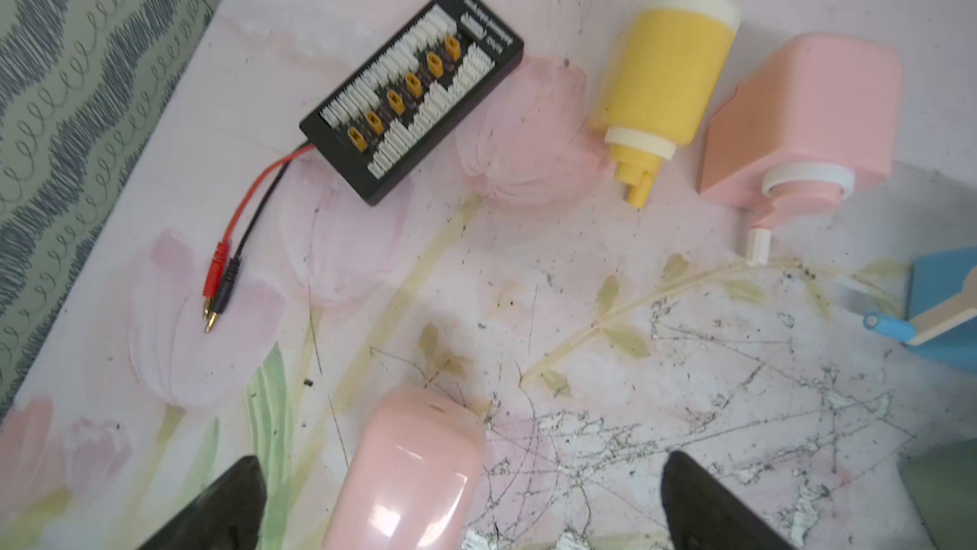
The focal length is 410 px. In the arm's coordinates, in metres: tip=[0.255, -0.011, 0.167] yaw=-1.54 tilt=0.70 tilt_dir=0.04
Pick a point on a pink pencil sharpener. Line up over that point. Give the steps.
Pink pencil sharpener: pixel (413, 498)
Where the gripper would land: (467, 398)
Gap right in the picture ≈ -0.022 m
Gap up in the picture ≈ -0.027 m
Picture right, in the arm's axes = (cos(yaw), sin(yaw)) = (cos(-1.54), sin(-1.54)) = (0.031, -1.000)
Picture up, in the arm's axes = (-sin(yaw), cos(yaw)) = (1.000, 0.031)
Move = gap right × picture right + gap up × picture up = -0.022 × (0.031, -1.000) + (-0.027) × (1.000, 0.031) = (-0.028, 0.021) m
Goal = tip + move = (0.255, -0.011) + (-0.028, 0.021) = (0.227, 0.010) m
Distance to move = √((-0.028)² + 0.021²) = 0.035 m
Lined up to begin with (within 0.02 m)? 0.035 ≥ 0.02, so no
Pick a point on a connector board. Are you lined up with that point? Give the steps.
Connector board: pixel (413, 90)
Where the gripper would land: (467, 398)
Gap right in the picture ≈ -0.034 m
Gap up in the picture ≈ 0.179 m
Picture right, in the arm's axes = (cos(yaw), sin(yaw)) = (cos(-1.54), sin(-1.54)) = (0.031, -1.000)
Picture up, in the arm's axes = (-sin(yaw), cos(yaw)) = (1.000, 0.031)
Move = gap right × picture right + gap up × picture up = -0.034 × (0.031, -1.000) + 0.179 × (1.000, 0.031) = (0.178, 0.040) m
Goal = tip + move = (0.255, -0.011) + (0.178, 0.040) = (0.433, 0.029) m
Distance to move = √(0.178² + 0.040²) = 0.182 m
Lined up (within 0.02 m)? 0.182 ≥ 0.02, so no
